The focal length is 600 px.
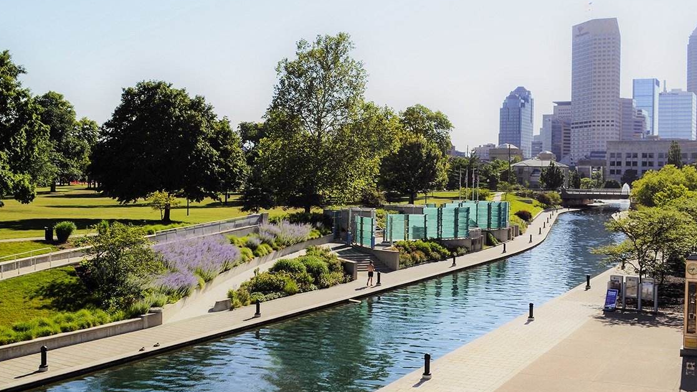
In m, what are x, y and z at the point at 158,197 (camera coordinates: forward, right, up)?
(50.89, -16.14, -0.13)

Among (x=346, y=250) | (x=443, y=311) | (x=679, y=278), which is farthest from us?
(x=346, y=250)

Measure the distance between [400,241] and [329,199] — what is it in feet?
48.5

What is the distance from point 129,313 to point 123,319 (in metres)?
0.43

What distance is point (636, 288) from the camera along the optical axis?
3045 centimetres

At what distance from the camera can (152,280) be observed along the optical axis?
94.0 feet

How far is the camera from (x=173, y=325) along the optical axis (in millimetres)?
26312

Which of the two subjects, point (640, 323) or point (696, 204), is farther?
point (696, 204)

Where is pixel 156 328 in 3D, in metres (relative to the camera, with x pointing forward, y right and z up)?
(25.79, -8.27, -5.69)

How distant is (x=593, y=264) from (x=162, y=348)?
130ft

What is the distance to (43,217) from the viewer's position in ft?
168

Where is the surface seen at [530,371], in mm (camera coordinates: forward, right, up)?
(19717, 5944, -5730)

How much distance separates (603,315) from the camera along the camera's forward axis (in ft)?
95.3

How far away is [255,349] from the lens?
2348cm

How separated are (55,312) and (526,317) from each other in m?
21.2

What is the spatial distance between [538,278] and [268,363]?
89.1 ft

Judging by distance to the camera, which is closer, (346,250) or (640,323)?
(640,323)

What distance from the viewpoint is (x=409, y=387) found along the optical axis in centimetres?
1800

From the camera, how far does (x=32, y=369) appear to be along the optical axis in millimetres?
19669

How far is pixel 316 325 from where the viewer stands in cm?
2775

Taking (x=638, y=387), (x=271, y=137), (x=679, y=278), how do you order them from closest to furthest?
(x=638, y=387), (x=679, y=278), (x=271, y=137)

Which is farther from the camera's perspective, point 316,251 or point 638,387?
point 316,251

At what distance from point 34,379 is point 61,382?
32.1 inches
